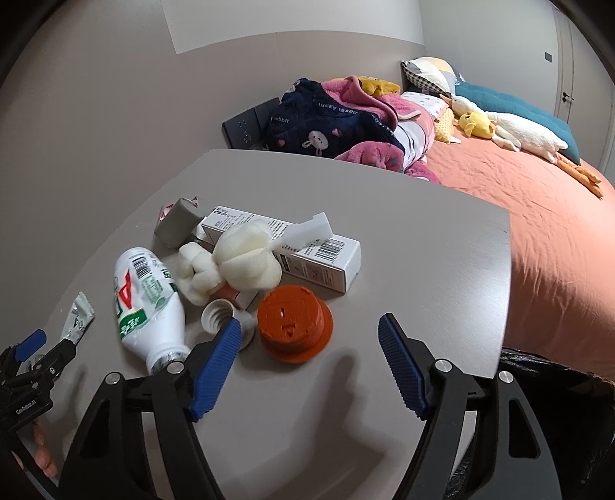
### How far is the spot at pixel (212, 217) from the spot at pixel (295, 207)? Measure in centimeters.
Around 8.2cm

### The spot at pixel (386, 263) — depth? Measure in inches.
Around 6.7in

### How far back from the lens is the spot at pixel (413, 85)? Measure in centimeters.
Around 117.2cm

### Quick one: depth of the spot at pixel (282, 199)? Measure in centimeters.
Around 24.3cm

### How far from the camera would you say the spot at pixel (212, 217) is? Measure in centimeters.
Around 20.2cm

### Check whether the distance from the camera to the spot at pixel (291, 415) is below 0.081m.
Nope

